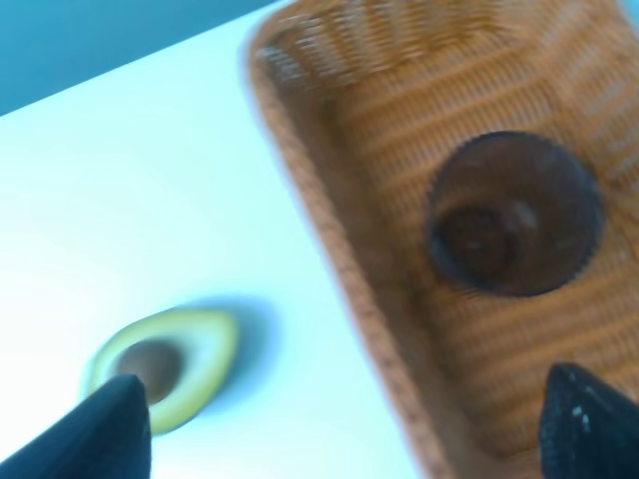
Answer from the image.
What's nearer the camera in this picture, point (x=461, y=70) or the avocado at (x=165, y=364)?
The closer one is the avocado at (x=165, y=364).

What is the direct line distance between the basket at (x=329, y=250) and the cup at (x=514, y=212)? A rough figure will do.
Looks like 11 cm.

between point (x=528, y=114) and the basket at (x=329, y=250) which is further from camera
Looks like point (x=528, y=114).

